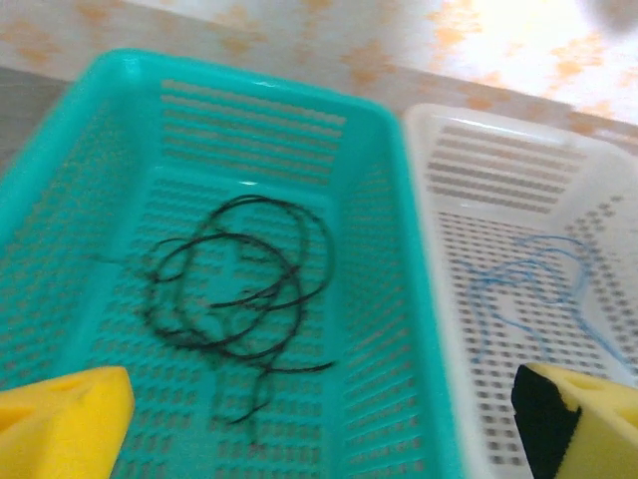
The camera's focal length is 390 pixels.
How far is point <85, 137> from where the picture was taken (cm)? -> 27.8
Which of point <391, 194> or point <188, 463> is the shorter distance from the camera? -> point <188, 463>
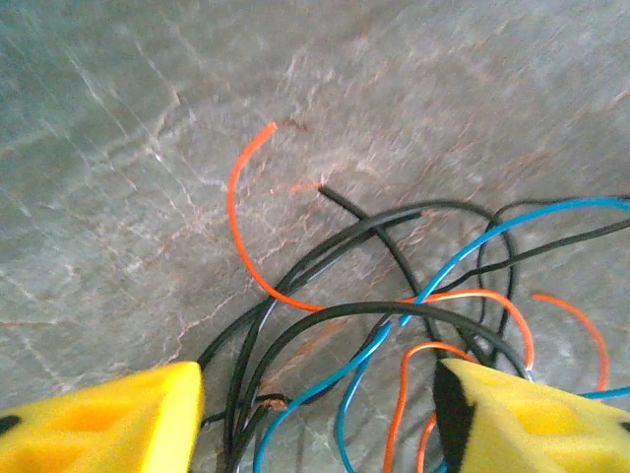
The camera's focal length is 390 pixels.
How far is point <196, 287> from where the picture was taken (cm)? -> 12.4
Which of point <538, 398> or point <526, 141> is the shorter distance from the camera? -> point <538, 398>
